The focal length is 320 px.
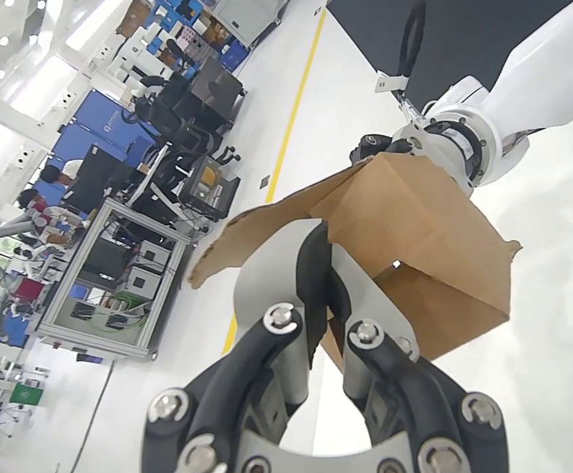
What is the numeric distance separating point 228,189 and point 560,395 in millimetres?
3120

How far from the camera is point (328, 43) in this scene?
3311 mm

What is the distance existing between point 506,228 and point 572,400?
254 millimetres

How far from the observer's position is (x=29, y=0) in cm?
690.3

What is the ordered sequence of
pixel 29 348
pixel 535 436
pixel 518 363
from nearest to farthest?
pixel 535 436 → pixel 518 363 → pixel 29 348

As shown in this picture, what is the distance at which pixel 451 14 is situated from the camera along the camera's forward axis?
2.739ft

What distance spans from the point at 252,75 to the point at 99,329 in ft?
13.44

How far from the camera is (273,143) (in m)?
3.14

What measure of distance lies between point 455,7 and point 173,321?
2932mm

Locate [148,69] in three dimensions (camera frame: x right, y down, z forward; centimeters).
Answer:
(-177.5, -214.6, 432.4)

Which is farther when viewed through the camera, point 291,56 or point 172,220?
point 291,56

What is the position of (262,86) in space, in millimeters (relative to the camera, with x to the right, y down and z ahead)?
(-321, -1996, 4360)

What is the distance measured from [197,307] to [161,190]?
1247 millimetres

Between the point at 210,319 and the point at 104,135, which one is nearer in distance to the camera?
the point at 210,319

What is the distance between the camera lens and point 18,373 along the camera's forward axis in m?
6.13

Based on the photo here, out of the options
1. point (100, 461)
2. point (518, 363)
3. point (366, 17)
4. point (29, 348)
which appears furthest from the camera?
point (29, 348)

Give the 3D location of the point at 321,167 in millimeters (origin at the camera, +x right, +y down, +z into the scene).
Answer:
(253, -494, 2296)

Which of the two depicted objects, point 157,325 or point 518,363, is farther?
point 157,325

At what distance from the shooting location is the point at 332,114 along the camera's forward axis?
252.4 centimetres

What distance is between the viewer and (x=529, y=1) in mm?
747

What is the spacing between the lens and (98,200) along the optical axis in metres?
3.08

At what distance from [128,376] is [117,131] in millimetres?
5585

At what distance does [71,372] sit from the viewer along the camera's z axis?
4.81m
